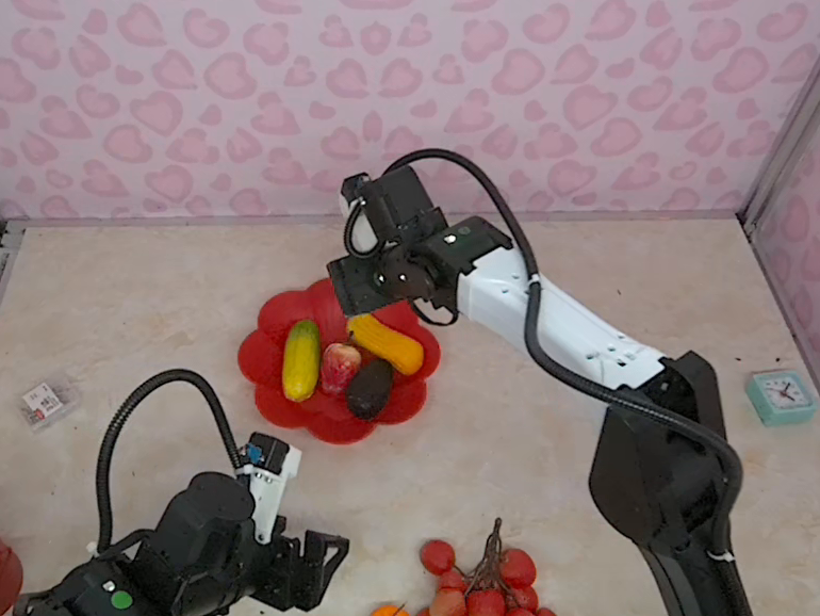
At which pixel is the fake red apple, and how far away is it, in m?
(338, 361), 1.014 m
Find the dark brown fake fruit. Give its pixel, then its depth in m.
(370, 385), 0.992 m
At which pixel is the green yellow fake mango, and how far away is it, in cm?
(299, 354), 101.8 cm
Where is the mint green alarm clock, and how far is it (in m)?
(780, 399), 1.001 m
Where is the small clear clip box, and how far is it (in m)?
(41, 405), 0.997 m
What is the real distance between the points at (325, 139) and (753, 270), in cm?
66.3
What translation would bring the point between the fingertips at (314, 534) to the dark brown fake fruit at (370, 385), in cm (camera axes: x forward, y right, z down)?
18.5, 6.5, -12.8
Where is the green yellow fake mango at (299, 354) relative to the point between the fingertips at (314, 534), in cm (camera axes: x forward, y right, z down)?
21.1, -2.3, -16.5
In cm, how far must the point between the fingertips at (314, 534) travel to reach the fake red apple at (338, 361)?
26.1
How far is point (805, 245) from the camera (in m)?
1.155
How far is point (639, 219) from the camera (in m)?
1.246
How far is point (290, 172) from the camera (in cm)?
120.4
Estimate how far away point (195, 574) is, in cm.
61.5
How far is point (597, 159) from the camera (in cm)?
119.0
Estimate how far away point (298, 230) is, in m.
1.225
